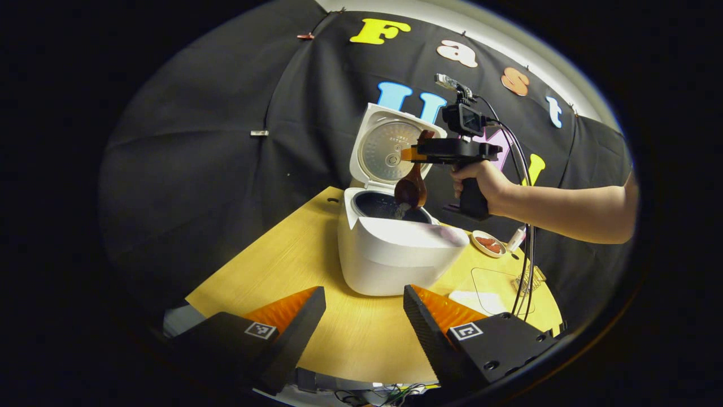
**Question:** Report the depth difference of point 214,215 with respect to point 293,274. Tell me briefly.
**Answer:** Around 29.2 cm, I think.

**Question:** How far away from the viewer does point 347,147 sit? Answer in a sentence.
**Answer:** It's about 82.7 cm away.

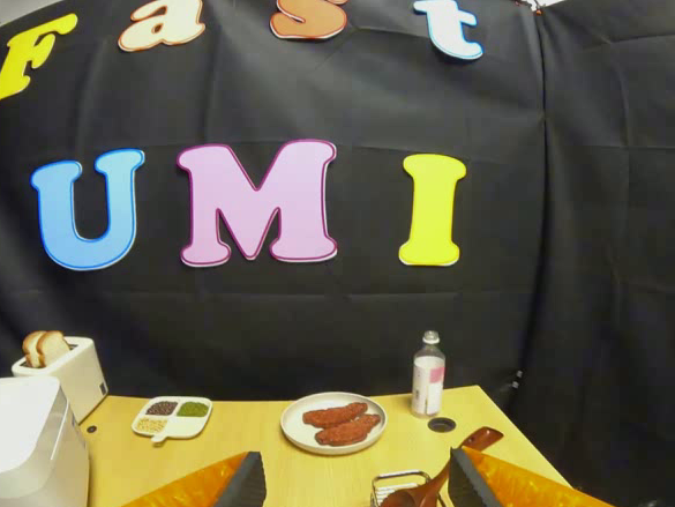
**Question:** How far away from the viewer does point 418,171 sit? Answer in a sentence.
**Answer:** It's about 92.2 cm away.

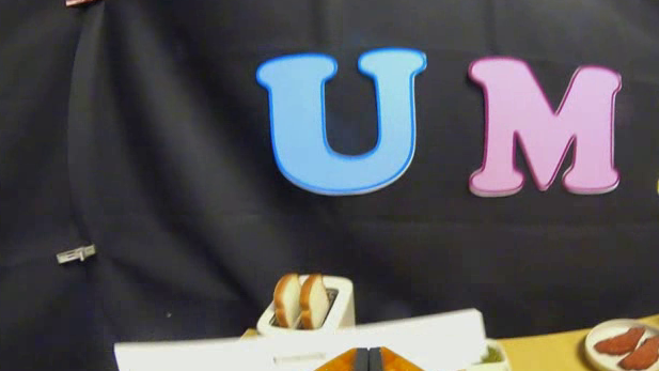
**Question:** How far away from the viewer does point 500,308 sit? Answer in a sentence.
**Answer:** It's about 63.1 cm away.

